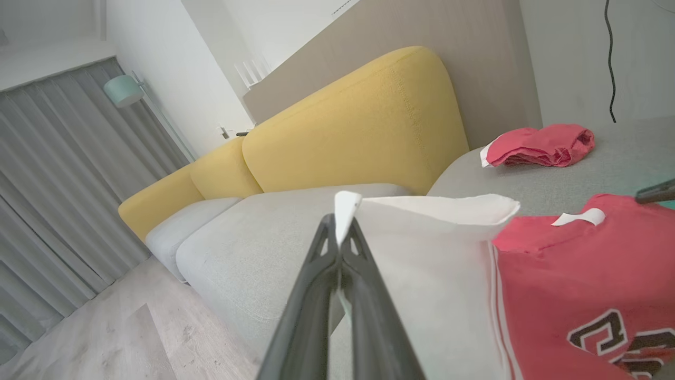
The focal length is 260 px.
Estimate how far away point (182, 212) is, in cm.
204.9
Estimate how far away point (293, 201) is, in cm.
97.4
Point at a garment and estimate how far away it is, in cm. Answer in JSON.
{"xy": [556, 145], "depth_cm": 43.2}
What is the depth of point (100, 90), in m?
2.565
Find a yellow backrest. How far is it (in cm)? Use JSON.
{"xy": [373, 131], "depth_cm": 78.8}
